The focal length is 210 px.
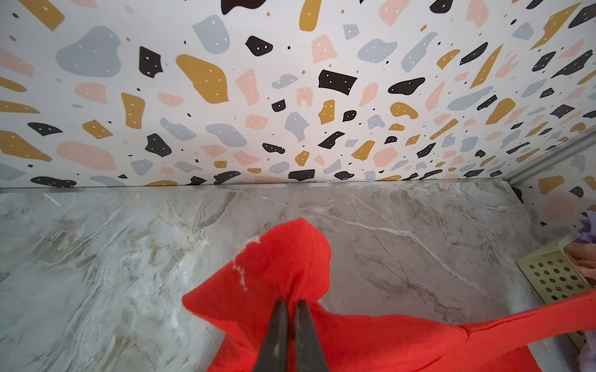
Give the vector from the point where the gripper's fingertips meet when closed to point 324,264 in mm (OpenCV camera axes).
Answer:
(17, -14, 22)

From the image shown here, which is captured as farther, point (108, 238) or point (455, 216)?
point (455, 216)

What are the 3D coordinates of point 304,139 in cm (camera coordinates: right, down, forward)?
(1.7, -8.4, 34.8)

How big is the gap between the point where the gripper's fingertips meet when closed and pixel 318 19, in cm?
24.3

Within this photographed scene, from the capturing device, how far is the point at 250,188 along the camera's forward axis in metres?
0.392

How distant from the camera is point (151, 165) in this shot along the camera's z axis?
1.075 ft

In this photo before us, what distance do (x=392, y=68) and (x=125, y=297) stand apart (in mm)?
444

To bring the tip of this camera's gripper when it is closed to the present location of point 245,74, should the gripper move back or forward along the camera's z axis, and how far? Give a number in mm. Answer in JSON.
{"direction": "forward", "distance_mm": 144}

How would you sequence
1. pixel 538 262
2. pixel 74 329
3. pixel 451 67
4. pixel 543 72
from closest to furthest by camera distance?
pixel 74 329, pixel 451 67, pixel 543 72, pixel 538 262

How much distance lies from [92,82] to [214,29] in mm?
138

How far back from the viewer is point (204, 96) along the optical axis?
0.252 m

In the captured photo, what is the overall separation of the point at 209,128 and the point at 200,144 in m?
0.035

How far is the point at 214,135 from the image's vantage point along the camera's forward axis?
0.304 meters

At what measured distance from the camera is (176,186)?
36.8 centimetres

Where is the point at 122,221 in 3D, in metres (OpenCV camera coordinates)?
(-0.258, 0.038, 0.313)

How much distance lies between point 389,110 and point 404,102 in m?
0.023

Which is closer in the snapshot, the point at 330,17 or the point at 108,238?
the point at 330,17

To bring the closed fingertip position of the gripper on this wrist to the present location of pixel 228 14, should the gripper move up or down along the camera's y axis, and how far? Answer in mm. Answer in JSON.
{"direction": "up", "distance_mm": 204}

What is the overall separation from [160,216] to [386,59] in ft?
1.255

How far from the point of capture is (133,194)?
33.6 cm

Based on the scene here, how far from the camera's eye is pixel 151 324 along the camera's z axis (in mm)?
266

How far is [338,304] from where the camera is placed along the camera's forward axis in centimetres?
33.2

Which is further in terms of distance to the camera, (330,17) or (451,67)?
(451,67)

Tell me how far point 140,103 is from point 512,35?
460 mm

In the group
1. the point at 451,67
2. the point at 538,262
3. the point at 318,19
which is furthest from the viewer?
the point at 538,262

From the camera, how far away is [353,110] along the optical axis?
315 mm

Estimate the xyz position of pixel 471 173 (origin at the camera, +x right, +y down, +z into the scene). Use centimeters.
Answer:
(48.6, -5.5, 57.2)
